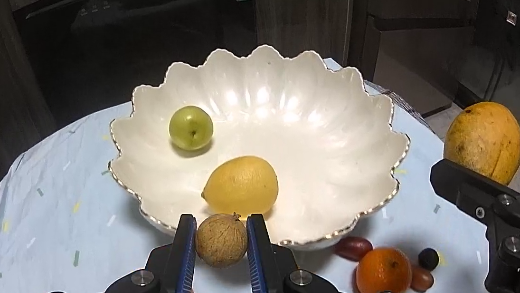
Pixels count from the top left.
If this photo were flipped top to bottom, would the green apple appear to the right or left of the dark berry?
left
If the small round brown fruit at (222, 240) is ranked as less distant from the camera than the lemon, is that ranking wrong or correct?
correct
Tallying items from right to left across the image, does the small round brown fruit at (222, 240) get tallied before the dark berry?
no
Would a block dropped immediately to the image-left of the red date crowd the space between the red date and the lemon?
yes
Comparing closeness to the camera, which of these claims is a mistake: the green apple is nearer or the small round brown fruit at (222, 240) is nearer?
the green apple is nearer
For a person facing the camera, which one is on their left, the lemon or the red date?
the red date
